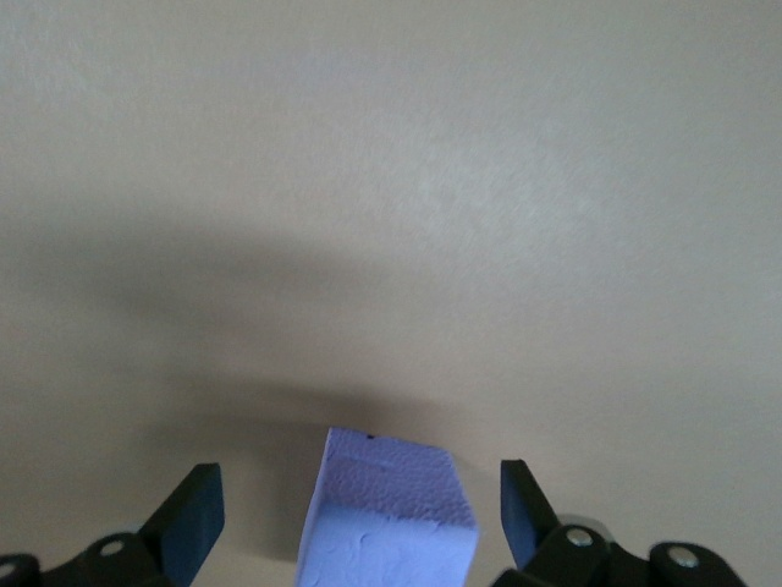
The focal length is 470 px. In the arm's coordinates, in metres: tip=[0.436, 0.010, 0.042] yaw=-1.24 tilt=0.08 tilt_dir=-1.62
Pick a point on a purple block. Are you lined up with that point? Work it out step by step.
Purple block: pixel (389, 516)
Going straight down, the gripper lands at: (360, 411)
Offset right in the image ≈ 0.008 m
Offset up in the image ≈ -0.019 m
Image right, in the arm's axes = (cos(yaw), sin(yaw)) = (cos(-1.24), sin(-1.24)) = (0.325, -0.946)
Image up, in the arm's axes = (-sin(yaw), cos(yaw)) = (0.946, 0.325)
Move = offset right × image right + offset up × image up = 0.008 × (0.325, -0.946) + (-0.019) × (0.946, 0.325) = (-0.015, -0.014) m
New position = tip + move = (0.436, 0.010) + (-0.015, -0.014) = (0.421, -0.004) m
Distance to move = √((-0.015)² + (-0.014)²) = 0.021 m
Lined up (within 0.02 m)? 0.021 ≥ 0.02, so no
